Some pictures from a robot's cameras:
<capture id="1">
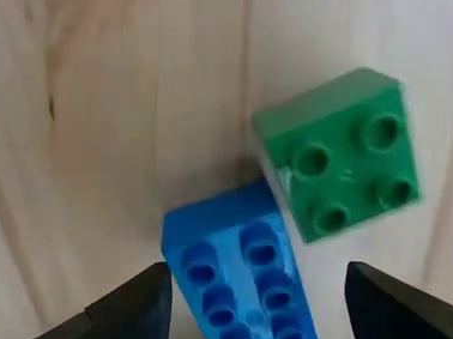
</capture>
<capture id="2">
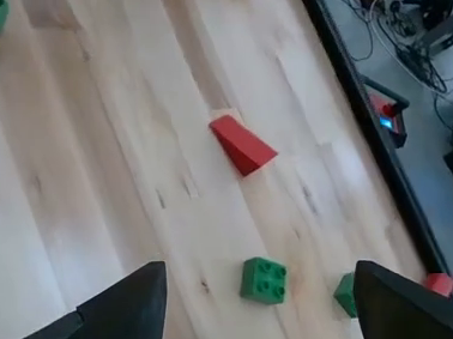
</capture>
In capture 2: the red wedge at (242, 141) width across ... 3 cm
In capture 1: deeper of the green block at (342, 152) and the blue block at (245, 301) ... the blue block
